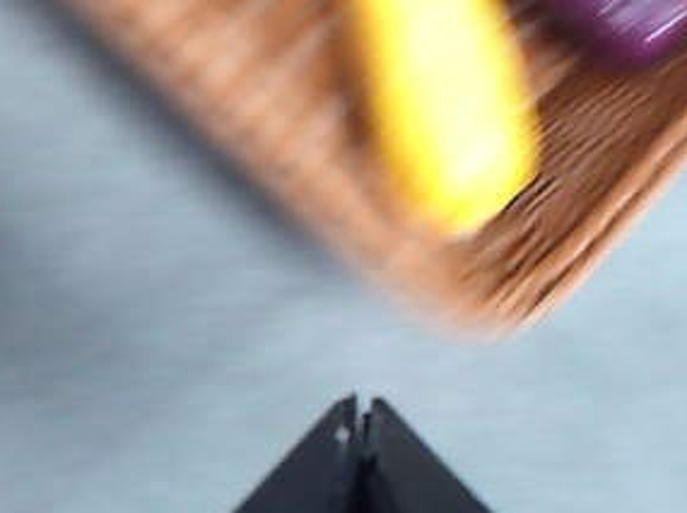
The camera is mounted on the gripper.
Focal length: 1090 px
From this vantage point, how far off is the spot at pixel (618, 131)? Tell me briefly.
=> Its depth is about 14.3 inches.
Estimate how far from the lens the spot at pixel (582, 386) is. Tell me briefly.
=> The depth is 16.3 inches.
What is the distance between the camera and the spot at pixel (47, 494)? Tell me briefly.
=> Approximately 14.1 inches.
